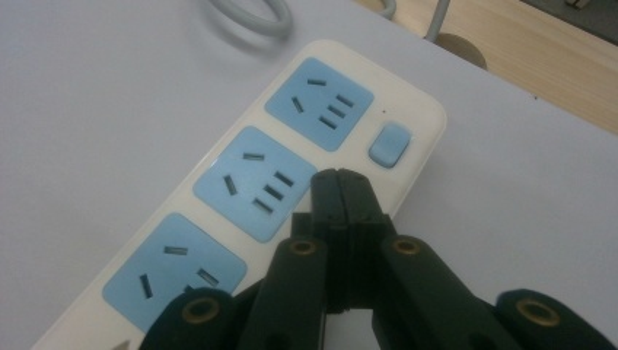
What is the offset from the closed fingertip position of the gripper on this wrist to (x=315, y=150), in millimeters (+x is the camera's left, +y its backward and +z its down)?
(6, -9, -16)

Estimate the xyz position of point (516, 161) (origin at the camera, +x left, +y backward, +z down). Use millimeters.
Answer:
(-106, -160, -7)

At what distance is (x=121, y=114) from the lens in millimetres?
155

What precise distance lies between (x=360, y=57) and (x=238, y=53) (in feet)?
0.23

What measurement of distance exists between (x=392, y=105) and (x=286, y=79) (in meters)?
0.05

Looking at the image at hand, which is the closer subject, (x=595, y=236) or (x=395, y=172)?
(x=395, y=172)

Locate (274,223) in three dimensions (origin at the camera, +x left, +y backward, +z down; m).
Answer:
(0.012, -0.110, 0.017)

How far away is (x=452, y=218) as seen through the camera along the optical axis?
14.7 cm

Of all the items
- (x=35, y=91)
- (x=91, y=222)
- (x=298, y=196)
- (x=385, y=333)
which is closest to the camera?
(x=385, y=333)

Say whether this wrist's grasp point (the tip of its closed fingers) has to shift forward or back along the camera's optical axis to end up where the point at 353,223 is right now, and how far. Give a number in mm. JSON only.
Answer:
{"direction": "back", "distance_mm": 37}

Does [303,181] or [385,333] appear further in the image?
[303,181]

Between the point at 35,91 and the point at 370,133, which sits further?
the point at 35,91

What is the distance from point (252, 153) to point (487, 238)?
0.11 m

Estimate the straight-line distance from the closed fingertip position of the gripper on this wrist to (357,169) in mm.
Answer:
15

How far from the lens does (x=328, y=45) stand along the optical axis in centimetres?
14.2

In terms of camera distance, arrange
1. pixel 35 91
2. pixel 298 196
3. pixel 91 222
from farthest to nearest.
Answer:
1. pixel 35 91
2. pixel 91 222
3. pixel 298 196

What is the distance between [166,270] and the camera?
0.338ft

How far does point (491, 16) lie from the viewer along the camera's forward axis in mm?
225

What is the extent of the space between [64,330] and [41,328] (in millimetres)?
40

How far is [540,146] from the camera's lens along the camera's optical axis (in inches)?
6.46

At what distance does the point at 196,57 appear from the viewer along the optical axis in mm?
169

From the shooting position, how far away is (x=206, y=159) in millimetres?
118

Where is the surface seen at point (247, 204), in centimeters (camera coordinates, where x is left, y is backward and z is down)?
(2.2, -11.2, 1.1)

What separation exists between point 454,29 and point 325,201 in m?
0.20

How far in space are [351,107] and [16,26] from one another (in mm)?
185

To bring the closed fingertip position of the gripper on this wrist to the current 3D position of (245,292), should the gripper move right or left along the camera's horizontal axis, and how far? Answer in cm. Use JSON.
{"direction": "left", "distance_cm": 2.2}

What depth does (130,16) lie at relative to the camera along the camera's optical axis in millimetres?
176
